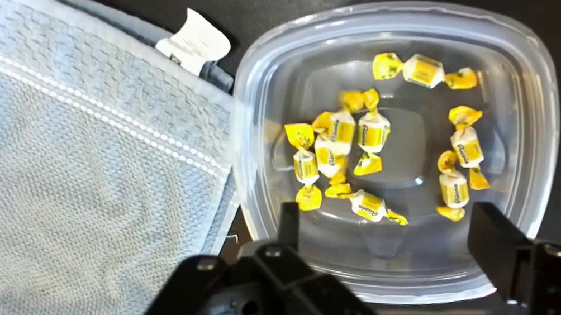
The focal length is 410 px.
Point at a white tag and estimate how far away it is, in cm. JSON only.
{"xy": [198, 45], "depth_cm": 25.9}
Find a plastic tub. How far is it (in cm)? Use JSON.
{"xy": [404, 265], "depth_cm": 27.1}
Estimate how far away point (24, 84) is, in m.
0.282
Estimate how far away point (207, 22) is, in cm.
25.7
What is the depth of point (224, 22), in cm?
26.2
